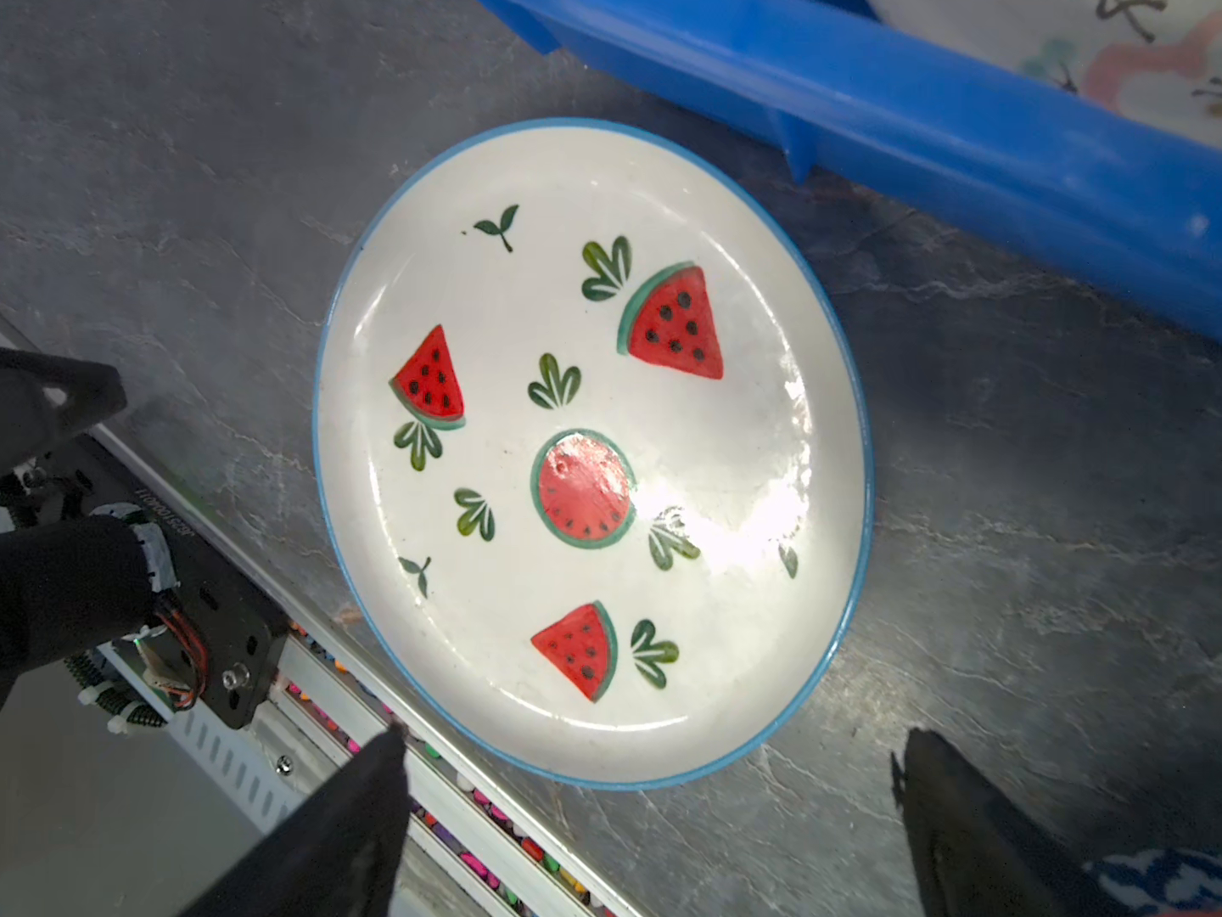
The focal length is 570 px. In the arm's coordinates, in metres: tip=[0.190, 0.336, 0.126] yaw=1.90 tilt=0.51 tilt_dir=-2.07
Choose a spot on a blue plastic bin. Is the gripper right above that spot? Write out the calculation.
Blue plastic bin: pixel (978, 177)
Where the gripper would land: (752, 581)
Error right in the picture ≈ 0.047 m
Error up in the picture ≈ 0.089 m
Picture right, in the arm's axes = (cos(yaw), sin(yaw)) = (cos(1.90), sin(1.90)) = (-0.323, 0.946)
Picture up, in the arm's axes = (-sin(yaw), cos(yaw)) = (-0.946, -0.323)
Move = error right × picture right + error up × picture up = 0.047 × (-0.323, 0.946) + 0.089 × (-0.946, -0.323) = (-0.099, 0.016) m
New position = tip + move = (0.190, 0.336) + (-0.099, 0.016) = (0.091, 0.352) m
Distance to move = √((-0.099)² + 0.016²) = 0.100 m
Lined up (within 0.02 m)? 0.100 ≥ 0.02, so no
